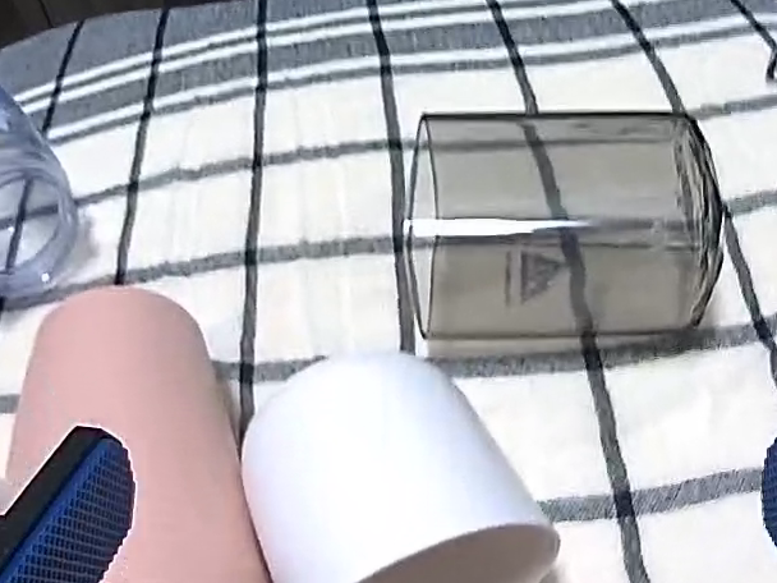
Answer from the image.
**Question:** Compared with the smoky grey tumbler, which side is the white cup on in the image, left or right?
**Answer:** Left

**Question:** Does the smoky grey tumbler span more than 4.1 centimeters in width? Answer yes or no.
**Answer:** Yes

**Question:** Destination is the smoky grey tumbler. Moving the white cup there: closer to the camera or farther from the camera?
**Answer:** Farther

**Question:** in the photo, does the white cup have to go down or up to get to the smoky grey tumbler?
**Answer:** Up

